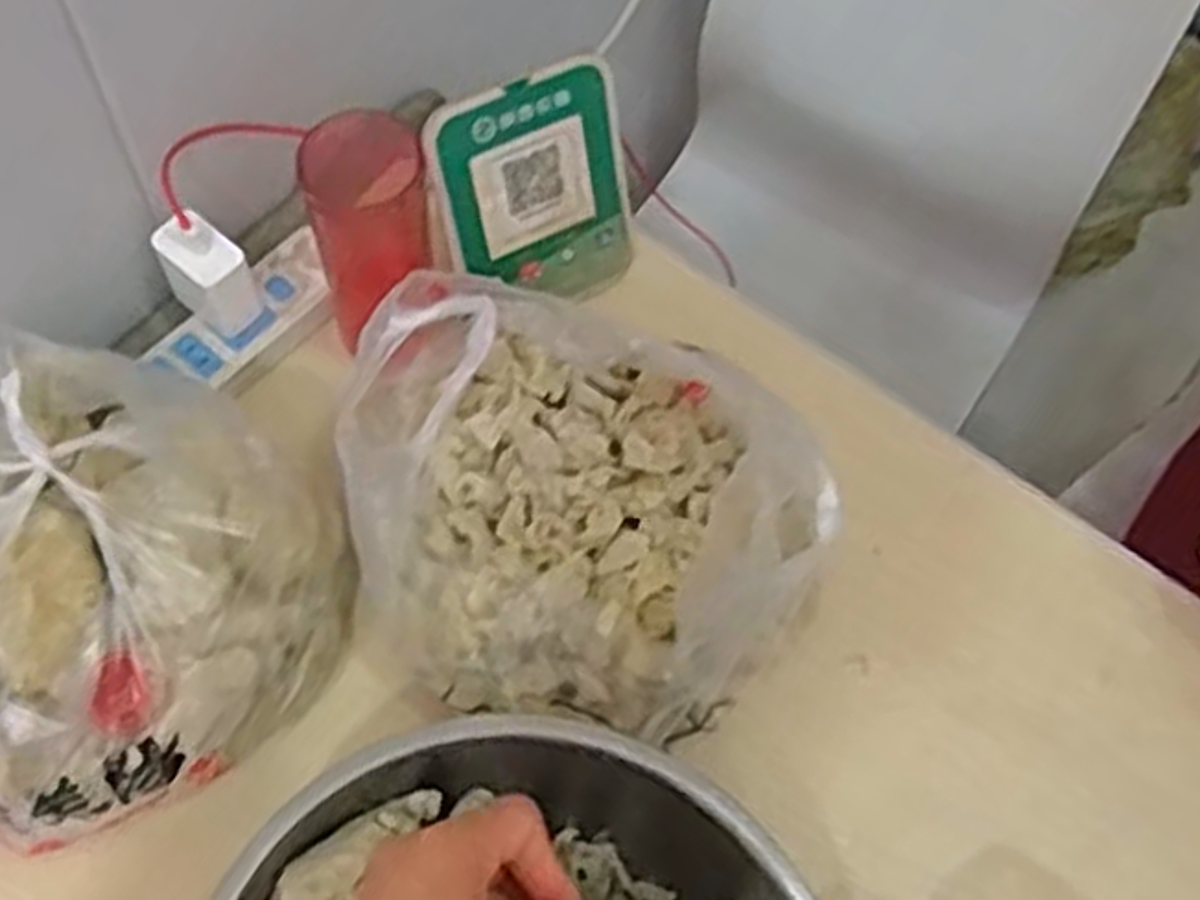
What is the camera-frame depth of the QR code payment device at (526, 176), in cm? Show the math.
Edges: (573, 56), (573, 296)
Actual span parallel to the image plane ≈ 14.0 cm
Span in pixels = 296 - 56 = 240 px
Focal length ≈ 1260 px
Distance = focal length * actual span / span in pixels = 1260 * 14.0 / 240 = 73.5 cm
